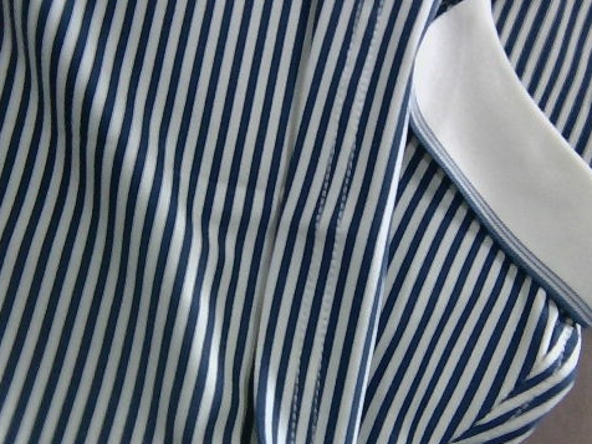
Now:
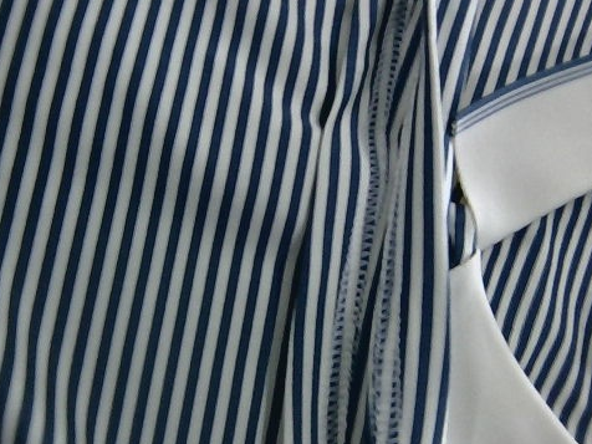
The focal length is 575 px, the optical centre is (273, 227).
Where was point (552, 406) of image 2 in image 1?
[564, 136]
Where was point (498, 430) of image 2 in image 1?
[508, 148]
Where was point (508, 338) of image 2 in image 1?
[520, 75]
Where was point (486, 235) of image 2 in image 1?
out of view
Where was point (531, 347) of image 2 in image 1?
[543, 83]
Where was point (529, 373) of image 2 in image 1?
[541, 107]
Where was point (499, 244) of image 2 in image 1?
out of view
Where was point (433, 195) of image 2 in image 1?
out of view
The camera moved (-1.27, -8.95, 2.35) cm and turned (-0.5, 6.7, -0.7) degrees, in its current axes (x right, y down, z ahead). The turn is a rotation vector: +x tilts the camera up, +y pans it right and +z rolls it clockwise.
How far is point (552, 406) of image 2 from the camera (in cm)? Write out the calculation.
In image 1: (564, 136)
Lens distortion: small
Corrected for the turn = (564, 136) rotated by (0.5, -6.7, 0.7) degrees = (485, 139)
Disparity in y = 139 − 406 = -267 px
Pixels from centre = 139 − 227 = -88 px
Depth = (focal length × move down − pixels from centre × move ahead) / disparity = (575 × (-8.95) − (-88) × 2.35) / (-267) = (-5146.25 − (-206.8)) / (-267) = -4939.45 / (-267) = 18.5 cm
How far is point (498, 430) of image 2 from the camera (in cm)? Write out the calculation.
In image 1: (508, 148)
Lens distortion: small
Corrected for the turn = (508, 148) rotated by (0.5, -6.7, 0.7) degrees = (434, 148)
Disparity in y = 148 − 430 = -282 px
Pixels from centre = 148 − 227 = -79 px
Depth = (focal length × move down − pixels from centre × move ahead) / disparity = (575 × (-8.95) − (-79) × 2.35) / (-282) = (-5146.25 − (-185.65)) / (-282) = -4960.6 / (-282) = 17.6 cm
